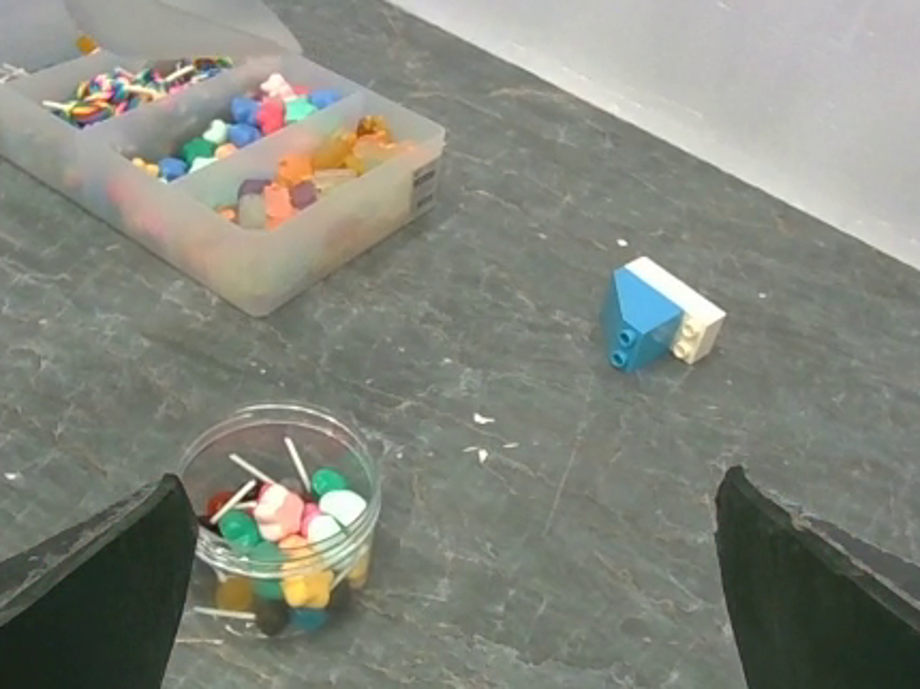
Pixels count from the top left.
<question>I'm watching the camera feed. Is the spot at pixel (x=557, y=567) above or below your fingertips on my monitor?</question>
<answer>below</answer>
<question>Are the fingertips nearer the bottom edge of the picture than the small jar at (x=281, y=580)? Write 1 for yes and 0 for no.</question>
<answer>0</answer>
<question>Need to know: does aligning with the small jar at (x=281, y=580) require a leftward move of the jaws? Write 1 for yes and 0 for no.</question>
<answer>1</answer>
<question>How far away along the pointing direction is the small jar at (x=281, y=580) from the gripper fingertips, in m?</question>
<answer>approximately 0.090 m</answer>
